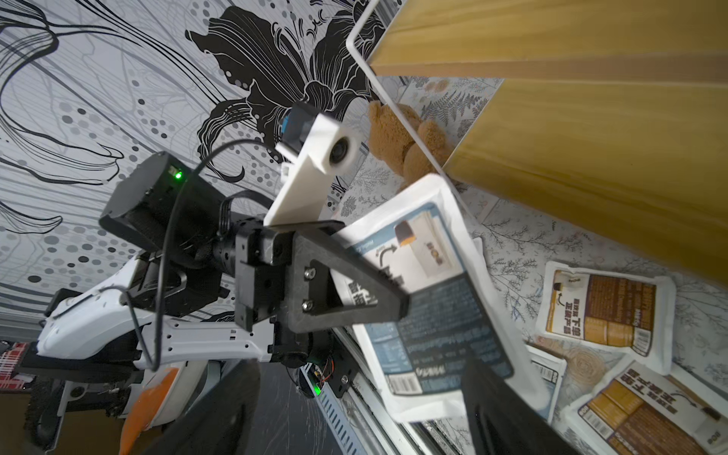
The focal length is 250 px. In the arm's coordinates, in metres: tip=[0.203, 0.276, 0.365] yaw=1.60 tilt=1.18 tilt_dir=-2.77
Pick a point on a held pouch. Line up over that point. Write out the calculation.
Held pouch: at (441, 276)
Where the gripper would land: (444, 386)
Offset right in the image ≈ 0.018 m
Offset up in the image ≈ 0.047 m
Image right, in the arm's axes = (cos(yaw), sin(yaw)) = (cos(1.60), sin(1.60)) = (-0.029, 1.000)
Image up, in the arm's axes = (-sin(yaw), cos(yaw)) = (-1.000, -0.029)
Move = offset right × image right + offset up × image up = 0.018 × (-0.029, 1.000) + 0.047 × (-1.000, -0.029) = (-0.048, 0.017) m
Target = tip + move = (0.203, 0.276) + (-0.048, 0.017) = (0.155, 0.293) m
Distance to move = √((-0.048)² + 0.017²) = 0.051 m
Lined up already (within 0.02 m)? 0.051 ≥ 0.02, so no
